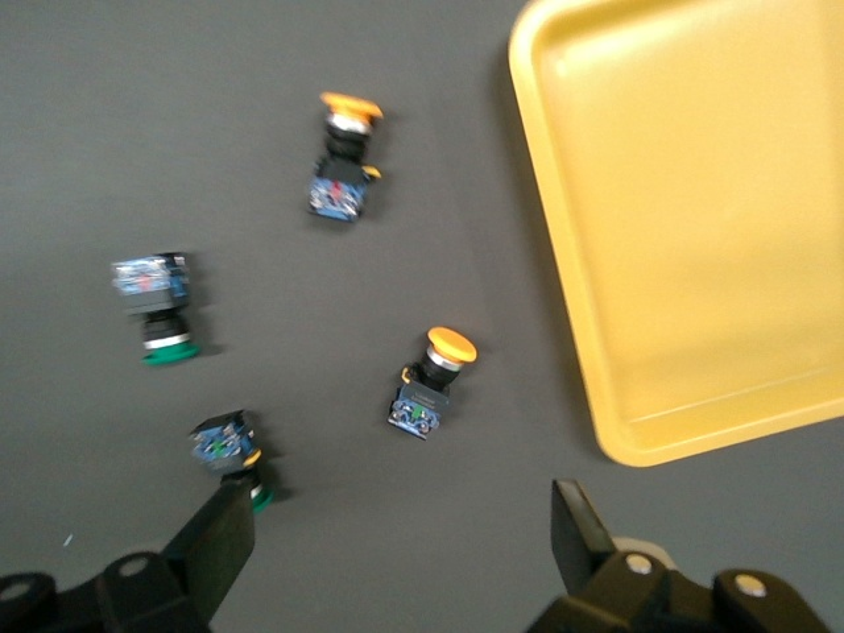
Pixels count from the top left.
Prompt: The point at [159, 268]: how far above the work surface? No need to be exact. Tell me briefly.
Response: It's 2 cm up.

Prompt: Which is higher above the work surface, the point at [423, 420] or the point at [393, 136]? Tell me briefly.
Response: The point at [423, 420] is higher.

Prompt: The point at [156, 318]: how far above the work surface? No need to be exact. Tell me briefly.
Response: Its height is 2 cm.

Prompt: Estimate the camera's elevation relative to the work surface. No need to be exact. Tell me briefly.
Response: The camera is at 38 cm.

